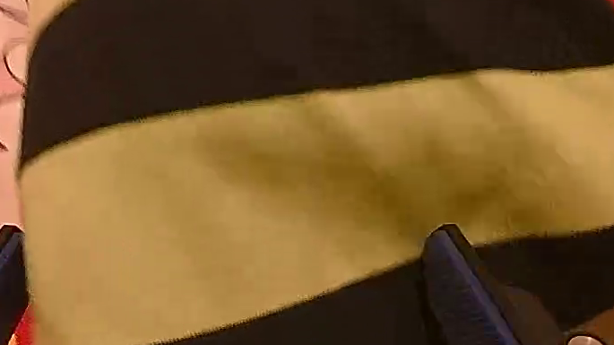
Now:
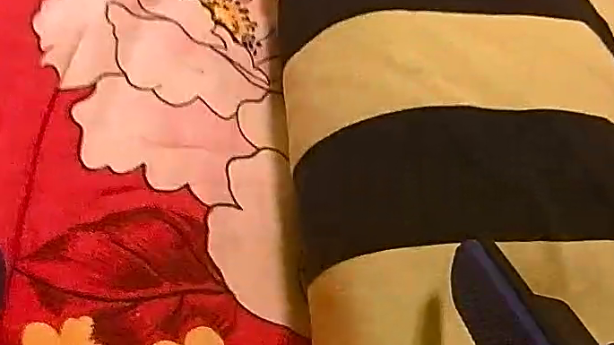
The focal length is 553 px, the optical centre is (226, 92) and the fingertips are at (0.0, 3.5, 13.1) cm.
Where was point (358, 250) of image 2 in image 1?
[49, 143]
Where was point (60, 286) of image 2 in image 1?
out of view
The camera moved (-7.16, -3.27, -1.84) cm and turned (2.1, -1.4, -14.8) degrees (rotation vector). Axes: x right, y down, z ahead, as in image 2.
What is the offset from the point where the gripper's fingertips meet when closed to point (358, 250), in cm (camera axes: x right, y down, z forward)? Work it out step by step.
In image 1: (49, 143)
Lens distortion: small
Corrected for the turn = (49, 143) rotated by (-2.1, 1.4, 14.8) degrees = (54, 118)
Disparity in x = 54 - 358 = -304 px
Pixels from centre = 54 - 226 = -172 px
Depth = (focal length * move right - pixels from centre * move ahead) / disparity = (553 * (-7.16) - (-172) * (-1.84)) / (-304) = (-3959.48 - 316.48) / (-304) = -4275.96 / (-304) = 14.1 cm
Right of the camera ~ 3.5 cm
Down from the camera ~ 4.2 cm
From the fingertips = (right, down, depth) - fingertips = (3.5, 4.2, 14.1) - (0.0, 3.5, 13.1) = (3.5, 0.7, 1.0) cm
Is that point where the fingertips would close? maybe
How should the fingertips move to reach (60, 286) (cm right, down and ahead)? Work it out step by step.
In image 1: out of view, so can't triangulate
Depth by eye ~ 14.2 cm
Right of the camera ~ -4.6 cm
Down from the camera ~ 5.4 cm
From the fingertips = (right, down, depth) - fingertips = (-4.6, 5.4, 14.2) - (0.0, 3.5, 13.1) = (-4.6, 1.9, 1.1) cm
Is that point where the fingertips would close? no
